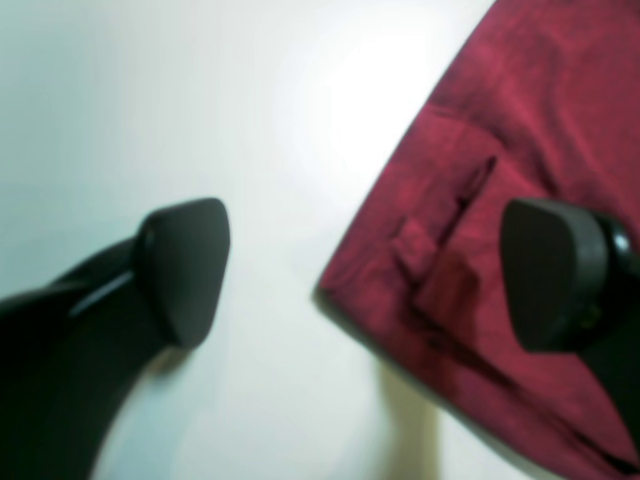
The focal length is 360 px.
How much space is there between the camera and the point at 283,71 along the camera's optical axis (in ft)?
0.458

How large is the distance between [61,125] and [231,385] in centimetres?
10.3

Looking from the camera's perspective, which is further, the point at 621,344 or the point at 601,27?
the point at 601,27

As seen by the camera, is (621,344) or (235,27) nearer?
(621,344)

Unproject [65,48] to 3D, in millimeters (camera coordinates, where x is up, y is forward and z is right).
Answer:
(64, 132, -84)

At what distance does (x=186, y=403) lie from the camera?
4.94 inches

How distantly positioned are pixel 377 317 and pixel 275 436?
0.175 feet

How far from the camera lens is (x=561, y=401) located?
132 mm

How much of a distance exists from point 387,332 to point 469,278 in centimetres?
3.8

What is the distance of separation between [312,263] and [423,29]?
0.107 m

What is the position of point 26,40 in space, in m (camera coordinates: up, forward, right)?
(0.066, 0.132, -0.096)

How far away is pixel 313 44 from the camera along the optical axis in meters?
0.142

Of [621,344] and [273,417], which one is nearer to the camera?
[621,344]

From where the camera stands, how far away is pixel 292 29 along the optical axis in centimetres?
14.1

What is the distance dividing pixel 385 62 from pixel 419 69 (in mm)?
14

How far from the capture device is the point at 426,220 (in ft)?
0.452

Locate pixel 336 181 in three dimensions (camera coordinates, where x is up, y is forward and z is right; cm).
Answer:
(2.2, 13.7, 0.7)

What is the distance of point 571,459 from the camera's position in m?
0.132

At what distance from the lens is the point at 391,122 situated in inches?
5.57

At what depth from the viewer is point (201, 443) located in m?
0.125
